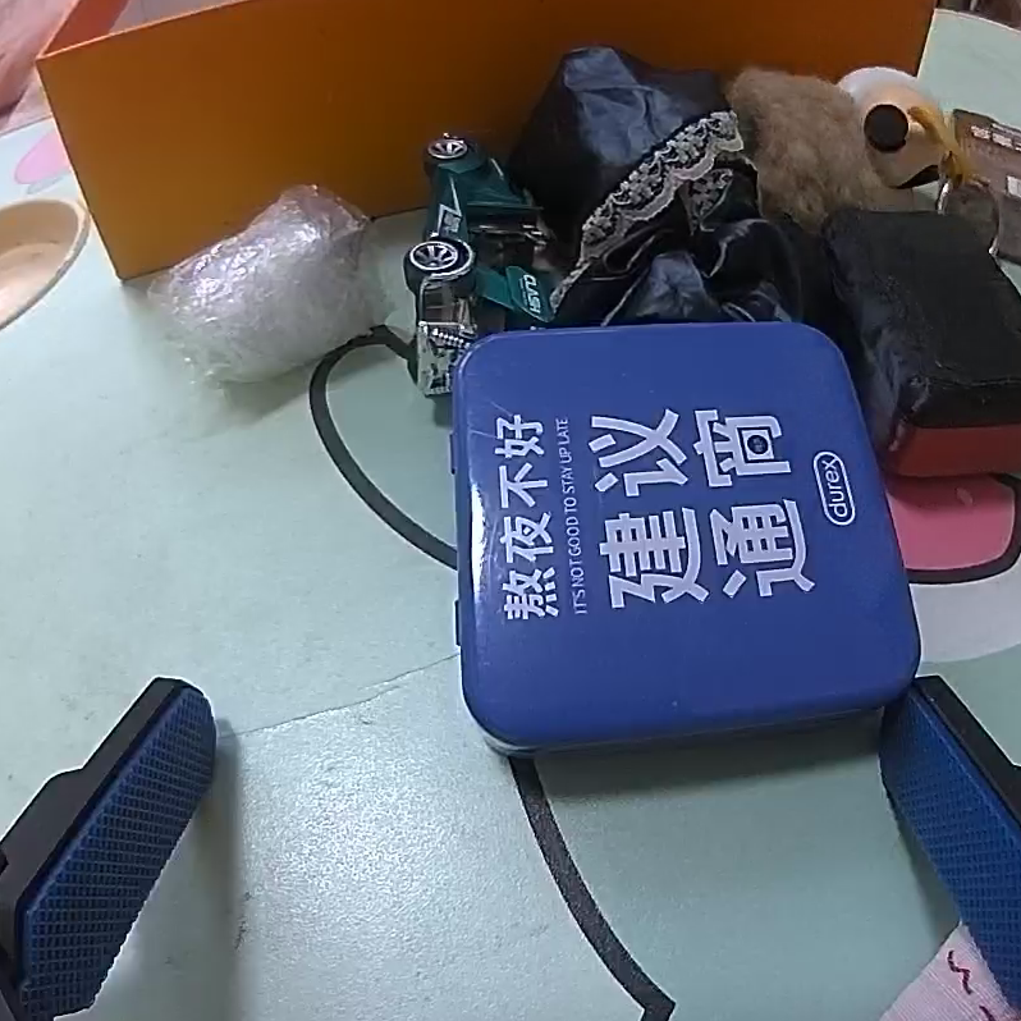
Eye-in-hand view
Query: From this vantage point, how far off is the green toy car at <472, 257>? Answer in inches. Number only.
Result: 5.9
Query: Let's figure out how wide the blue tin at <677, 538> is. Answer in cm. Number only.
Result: 6.2
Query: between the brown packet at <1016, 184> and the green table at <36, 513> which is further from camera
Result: brown packet
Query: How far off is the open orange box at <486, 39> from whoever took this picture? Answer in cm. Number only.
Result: 16.0
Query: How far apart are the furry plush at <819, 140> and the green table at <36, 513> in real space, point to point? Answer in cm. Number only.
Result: 18.3
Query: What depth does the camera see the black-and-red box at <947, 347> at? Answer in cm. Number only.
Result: 12.6
